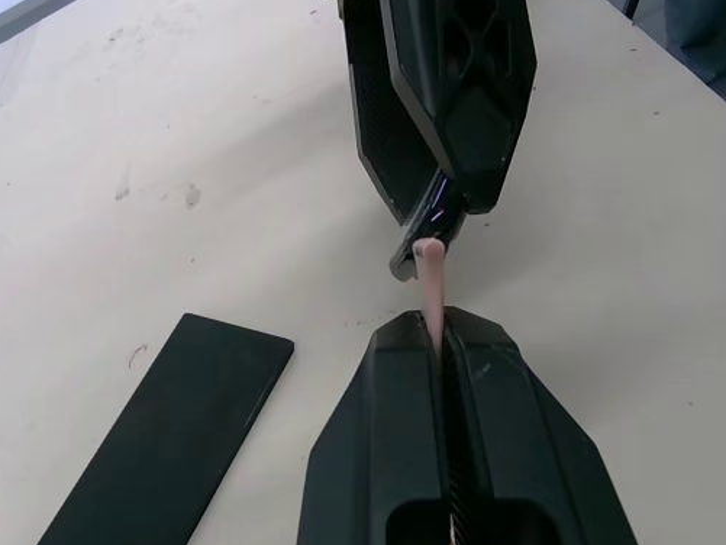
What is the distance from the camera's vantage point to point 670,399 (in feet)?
0.447

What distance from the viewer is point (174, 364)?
8.06 inches

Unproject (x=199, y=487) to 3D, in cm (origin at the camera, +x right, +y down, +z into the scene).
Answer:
(-4.9, 6.4, 17.2)

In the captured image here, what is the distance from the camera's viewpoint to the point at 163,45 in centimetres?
37.5

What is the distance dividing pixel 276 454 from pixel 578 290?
0.100 m

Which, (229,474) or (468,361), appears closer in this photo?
(468,361)

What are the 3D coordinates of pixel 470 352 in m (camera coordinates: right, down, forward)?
(0.014, 0.011, 0.076)

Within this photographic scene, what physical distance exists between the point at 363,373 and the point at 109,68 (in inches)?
15.30

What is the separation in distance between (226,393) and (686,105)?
0.598 feet

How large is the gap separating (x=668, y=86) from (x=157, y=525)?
0.221 metres

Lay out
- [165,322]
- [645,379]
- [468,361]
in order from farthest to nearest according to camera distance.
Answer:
[165,322] → [645,379] → [468,361]

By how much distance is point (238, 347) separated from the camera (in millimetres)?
198

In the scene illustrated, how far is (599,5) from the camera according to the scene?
0.234 meters

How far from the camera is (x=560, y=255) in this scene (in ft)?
0.547

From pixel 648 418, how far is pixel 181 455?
0.136 meters

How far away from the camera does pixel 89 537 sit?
0.581ft

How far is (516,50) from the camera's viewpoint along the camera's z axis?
0.322 feet

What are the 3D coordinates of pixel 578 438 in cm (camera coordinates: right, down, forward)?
(2.5, 2.0, 6.6)

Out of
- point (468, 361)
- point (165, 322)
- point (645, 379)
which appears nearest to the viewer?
point (468, 361)

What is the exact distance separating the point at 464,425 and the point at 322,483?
0.017m

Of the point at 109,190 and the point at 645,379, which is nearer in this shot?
the point at 645,379

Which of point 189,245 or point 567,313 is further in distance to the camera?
point 189,245

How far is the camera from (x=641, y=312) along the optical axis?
0.151 meters
